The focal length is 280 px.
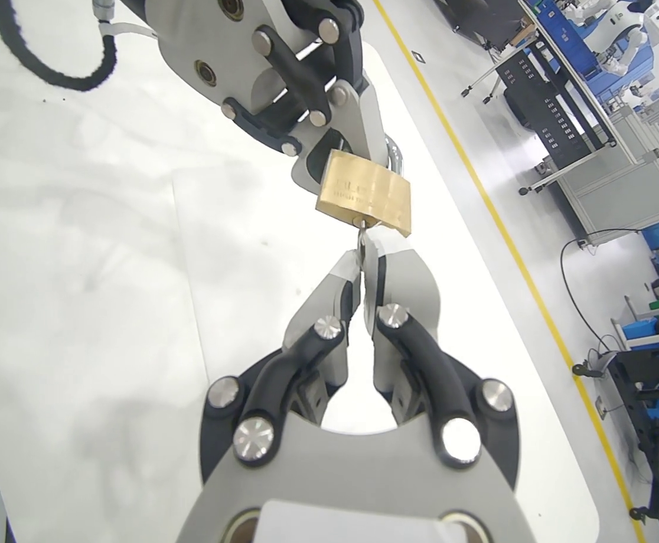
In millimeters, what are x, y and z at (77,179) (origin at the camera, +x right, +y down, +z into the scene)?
(-230, -84, 252)

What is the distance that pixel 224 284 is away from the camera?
27.9cm

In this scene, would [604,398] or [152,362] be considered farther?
[604,398]

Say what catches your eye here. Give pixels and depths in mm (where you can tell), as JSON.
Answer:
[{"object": "small silver key", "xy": [361, 241]}, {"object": "brass padlock", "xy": [364, 195], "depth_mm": 121}]

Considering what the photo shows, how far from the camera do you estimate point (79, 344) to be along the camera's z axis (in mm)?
222

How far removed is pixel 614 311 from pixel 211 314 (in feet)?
11.543

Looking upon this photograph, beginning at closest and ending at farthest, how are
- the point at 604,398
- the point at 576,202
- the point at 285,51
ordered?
the point at 285,51, the point at 604,398, the point at 576,202

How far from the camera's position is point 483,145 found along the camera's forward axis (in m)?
2.272

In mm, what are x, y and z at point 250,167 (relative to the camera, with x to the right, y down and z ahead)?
(-92, -123, 330)

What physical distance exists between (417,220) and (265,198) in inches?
9.34

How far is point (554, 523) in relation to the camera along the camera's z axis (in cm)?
36.2

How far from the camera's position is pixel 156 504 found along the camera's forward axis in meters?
0.213

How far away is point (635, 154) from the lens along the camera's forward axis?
1.959 metres

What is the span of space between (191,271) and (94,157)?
145mm

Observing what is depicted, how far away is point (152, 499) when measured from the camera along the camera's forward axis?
213 millimetres

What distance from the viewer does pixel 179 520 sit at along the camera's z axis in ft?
0.707

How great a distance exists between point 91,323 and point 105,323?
10 mm

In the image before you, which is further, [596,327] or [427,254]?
[596,327]
